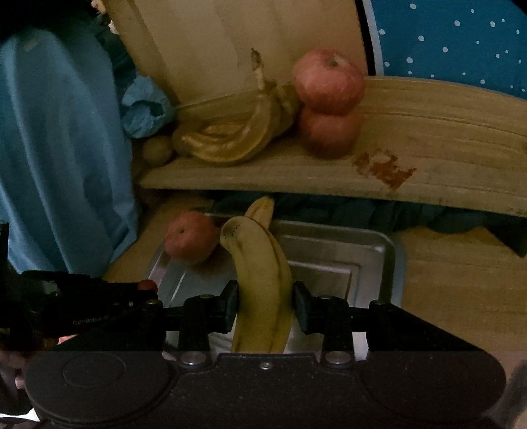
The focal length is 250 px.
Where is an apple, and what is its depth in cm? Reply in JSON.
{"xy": [190, 240], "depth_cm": 26.9}
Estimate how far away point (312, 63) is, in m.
0.181
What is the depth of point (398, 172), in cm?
21.8
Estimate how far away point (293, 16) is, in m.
0.196
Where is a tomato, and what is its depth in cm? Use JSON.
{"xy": [147, 284], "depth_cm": 24.0}
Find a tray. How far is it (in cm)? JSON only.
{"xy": [372, 257], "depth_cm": 24.3}
